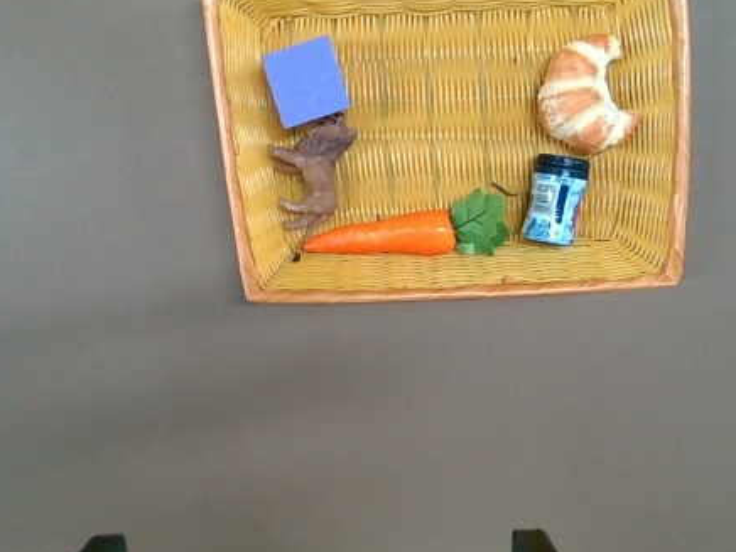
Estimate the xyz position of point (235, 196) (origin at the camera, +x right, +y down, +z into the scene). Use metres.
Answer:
(-0.113, -0.067, 0.561)

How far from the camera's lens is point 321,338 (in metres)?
0.654

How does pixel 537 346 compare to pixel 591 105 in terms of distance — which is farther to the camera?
pixel 537 346

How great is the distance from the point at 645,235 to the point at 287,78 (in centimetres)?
35.0

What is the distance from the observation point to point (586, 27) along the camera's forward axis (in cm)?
59.9

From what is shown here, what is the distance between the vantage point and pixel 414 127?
2.027 feet

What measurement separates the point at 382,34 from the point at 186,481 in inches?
19.32

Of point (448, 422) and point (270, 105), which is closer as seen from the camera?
point (270, 105)

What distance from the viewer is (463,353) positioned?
653 mm

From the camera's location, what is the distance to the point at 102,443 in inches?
26.67

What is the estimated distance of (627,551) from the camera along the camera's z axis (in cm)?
68.7

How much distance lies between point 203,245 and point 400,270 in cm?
19.6

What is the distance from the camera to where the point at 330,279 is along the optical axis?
59.9 cm

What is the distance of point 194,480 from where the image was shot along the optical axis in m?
0.682

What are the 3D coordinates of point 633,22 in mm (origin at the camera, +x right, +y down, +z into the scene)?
(232, -221, 578)

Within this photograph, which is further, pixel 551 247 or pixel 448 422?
pixel 448 422

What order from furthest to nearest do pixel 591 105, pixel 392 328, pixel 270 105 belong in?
pixel 392 328 > pixel 270 105 > pixel 591 105

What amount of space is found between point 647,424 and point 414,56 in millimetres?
433

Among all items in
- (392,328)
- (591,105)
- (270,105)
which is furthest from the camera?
(392,328)

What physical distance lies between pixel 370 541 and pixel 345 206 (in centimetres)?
35.7

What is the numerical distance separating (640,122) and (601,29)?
92 millimetres

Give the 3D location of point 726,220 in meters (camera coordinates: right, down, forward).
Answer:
(0.344, -0.053, 0.627)

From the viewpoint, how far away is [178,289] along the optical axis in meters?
0.648
